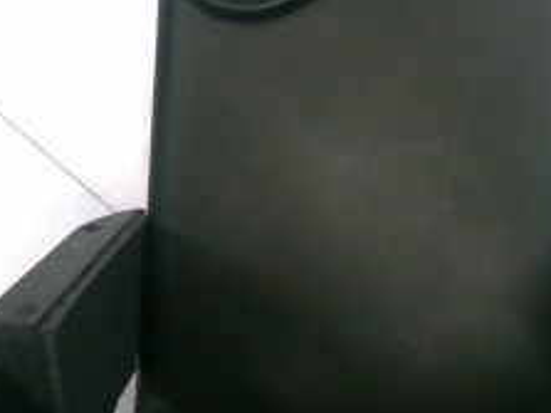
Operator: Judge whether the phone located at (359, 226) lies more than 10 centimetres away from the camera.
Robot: no
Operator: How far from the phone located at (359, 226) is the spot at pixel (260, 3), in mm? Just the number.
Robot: 37
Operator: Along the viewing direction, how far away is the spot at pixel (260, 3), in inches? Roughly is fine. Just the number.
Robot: 3
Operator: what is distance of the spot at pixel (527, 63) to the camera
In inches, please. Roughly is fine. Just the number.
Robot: 3
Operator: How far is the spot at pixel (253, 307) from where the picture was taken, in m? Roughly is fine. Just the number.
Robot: 0.08
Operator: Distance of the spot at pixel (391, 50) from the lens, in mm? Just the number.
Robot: 83
